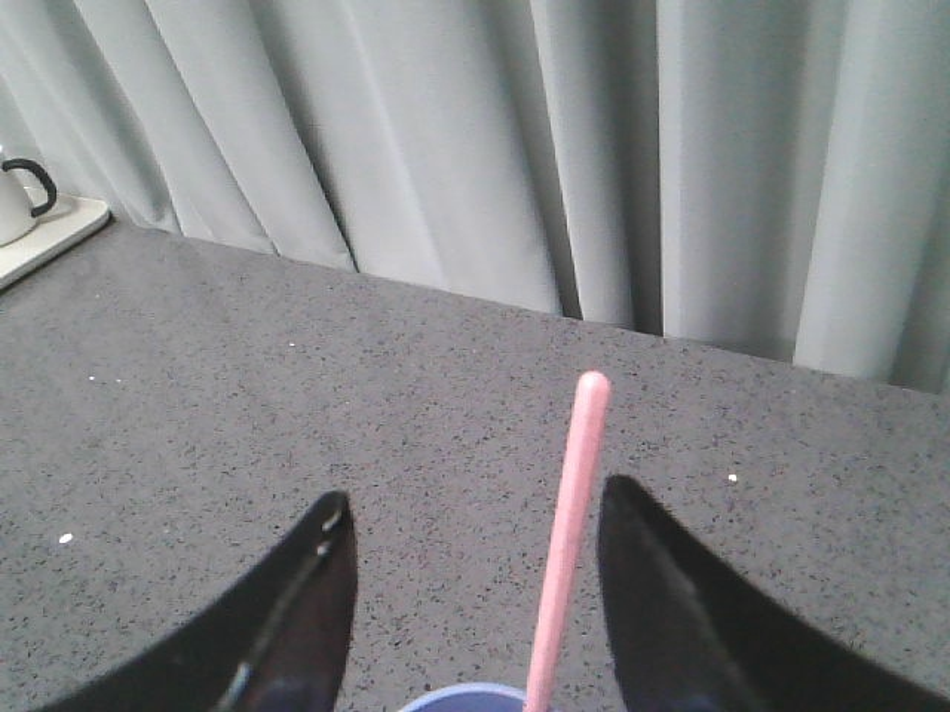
(1) Quick check: fingertips to the blue cup @ [490, 690], along the approach axis, how far?
a: 138 millimeters
b: 80 millimeters
c: 238 millimeters
Solution: b
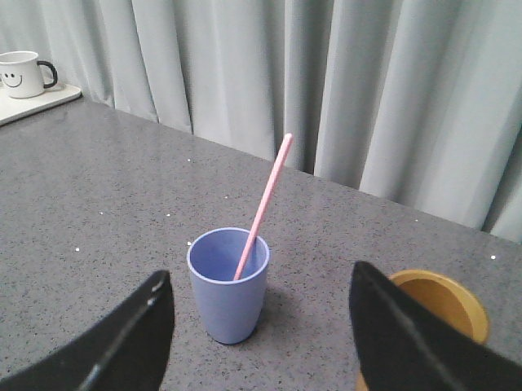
(2) Quick check: fingertips to the blue cup @ [229, 305], along the approach axis, how far?
a: 211 millimeters
b: 438 millimeters
Solution: a
